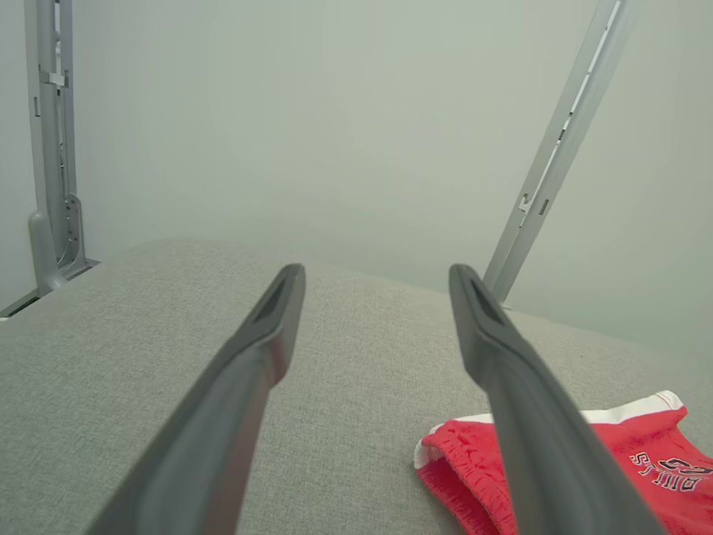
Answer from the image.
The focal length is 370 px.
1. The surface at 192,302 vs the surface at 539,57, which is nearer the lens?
the surface at 192,302
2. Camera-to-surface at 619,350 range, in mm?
approx. 513 millimeters
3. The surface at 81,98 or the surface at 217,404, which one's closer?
the surface at 217,404
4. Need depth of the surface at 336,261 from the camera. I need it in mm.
approx. 854 millimeters
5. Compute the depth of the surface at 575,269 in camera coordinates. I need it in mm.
approx. 818 millimeters
